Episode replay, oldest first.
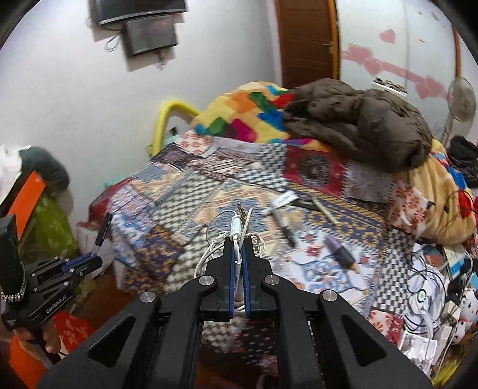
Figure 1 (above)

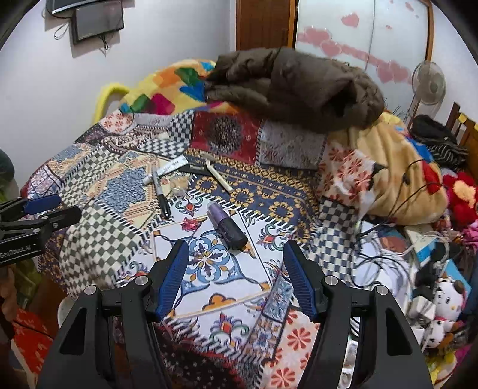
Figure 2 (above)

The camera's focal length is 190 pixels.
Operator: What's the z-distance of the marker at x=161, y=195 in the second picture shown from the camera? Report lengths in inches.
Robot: about 12.1in
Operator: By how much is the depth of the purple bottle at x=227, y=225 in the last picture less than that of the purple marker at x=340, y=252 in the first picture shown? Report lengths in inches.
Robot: 2.3in
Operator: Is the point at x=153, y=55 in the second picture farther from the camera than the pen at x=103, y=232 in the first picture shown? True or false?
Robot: true
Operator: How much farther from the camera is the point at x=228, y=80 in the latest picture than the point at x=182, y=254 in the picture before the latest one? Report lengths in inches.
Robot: 4.2in
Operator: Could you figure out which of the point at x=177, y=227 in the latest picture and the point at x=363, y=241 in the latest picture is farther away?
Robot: the point at x=363, y=241 in the latest picture
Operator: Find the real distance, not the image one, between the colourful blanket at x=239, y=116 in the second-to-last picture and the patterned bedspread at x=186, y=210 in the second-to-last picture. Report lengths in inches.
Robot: about 18.8in
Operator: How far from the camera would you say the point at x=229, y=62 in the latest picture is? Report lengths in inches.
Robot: about 21.0in
